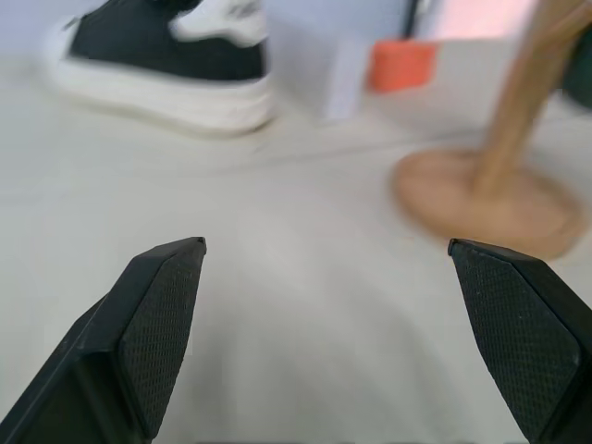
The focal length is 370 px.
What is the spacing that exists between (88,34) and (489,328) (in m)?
0.380

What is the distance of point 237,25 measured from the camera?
277 millimetres

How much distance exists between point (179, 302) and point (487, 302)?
0.071 m

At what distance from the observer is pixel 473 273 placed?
0.090m

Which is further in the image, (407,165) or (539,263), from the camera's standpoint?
(407,165)

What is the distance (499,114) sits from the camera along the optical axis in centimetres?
22.4

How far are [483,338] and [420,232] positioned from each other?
145 millimetres

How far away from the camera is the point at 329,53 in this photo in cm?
32.4

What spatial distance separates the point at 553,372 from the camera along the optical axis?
2.47 inches

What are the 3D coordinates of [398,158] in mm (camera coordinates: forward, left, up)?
(297, -83, 53)

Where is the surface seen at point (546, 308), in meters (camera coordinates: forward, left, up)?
(0.065, -0.045, -0.016)

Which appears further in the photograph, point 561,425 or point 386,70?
point 386,70

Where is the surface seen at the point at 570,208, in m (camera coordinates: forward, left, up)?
(0.230, -0.175, 0.009)

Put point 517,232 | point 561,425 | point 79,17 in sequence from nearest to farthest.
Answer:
point 561,425 < point 517,232 < point 79,17

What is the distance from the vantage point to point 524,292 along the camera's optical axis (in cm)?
7.1

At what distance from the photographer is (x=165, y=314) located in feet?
0.243

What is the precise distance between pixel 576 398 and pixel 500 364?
0.017 metres

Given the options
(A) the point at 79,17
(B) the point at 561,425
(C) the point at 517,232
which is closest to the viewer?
(B) the point at 561,425

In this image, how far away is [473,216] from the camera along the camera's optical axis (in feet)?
0.713

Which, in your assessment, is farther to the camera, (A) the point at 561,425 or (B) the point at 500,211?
(B) the point at 500,211

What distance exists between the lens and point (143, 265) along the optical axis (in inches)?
2.94

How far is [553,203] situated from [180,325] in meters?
0.248

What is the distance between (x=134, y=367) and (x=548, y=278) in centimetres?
7.9
